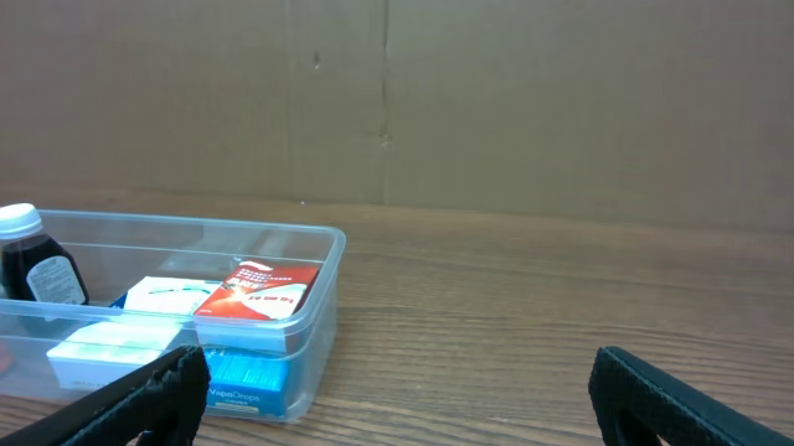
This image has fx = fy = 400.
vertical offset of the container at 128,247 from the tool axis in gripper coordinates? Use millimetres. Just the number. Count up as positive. -110
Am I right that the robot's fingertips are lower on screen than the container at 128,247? yes
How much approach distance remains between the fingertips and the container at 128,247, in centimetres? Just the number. 26.3
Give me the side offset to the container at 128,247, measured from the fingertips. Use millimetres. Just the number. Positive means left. 255
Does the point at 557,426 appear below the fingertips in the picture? yes
